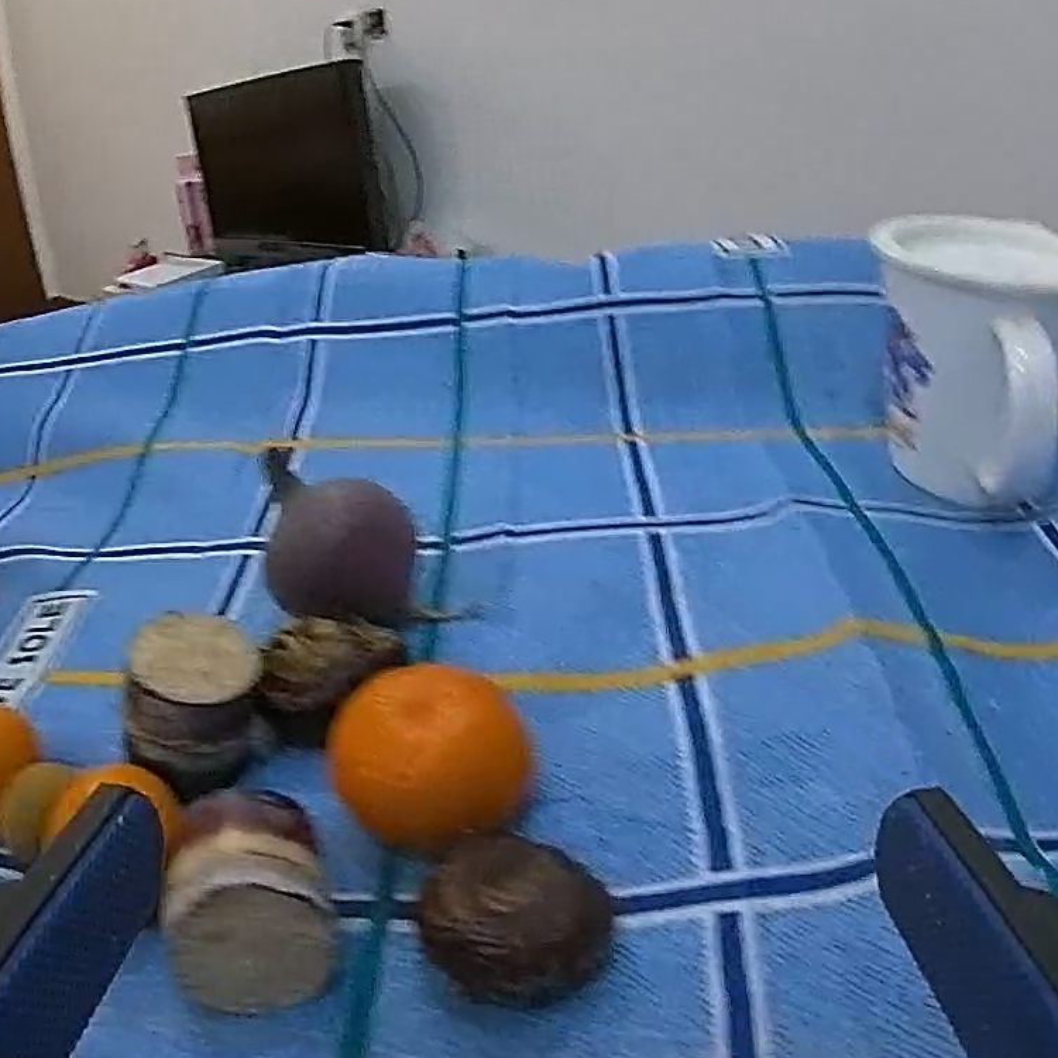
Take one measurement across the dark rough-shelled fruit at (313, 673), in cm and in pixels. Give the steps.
Physical size ≈ 3.9 cm
Endpoints: (268, 718), (365, 622)
Size in the image = √((365 - 268)² + (718 - 622)²) = 136 px
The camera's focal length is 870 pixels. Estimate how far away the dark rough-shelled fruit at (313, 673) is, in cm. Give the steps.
Depth = focal length · physical size / size in the image = 870 · 3.9 / 136 = 24.9 cm
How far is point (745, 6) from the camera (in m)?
1.139
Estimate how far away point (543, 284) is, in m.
0.426
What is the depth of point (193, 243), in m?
2.450
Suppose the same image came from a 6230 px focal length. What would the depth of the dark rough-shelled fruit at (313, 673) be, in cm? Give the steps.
Depth = focal length · physical size / size in the image = 6230 · 3.9 / 136 = 178.7 cm
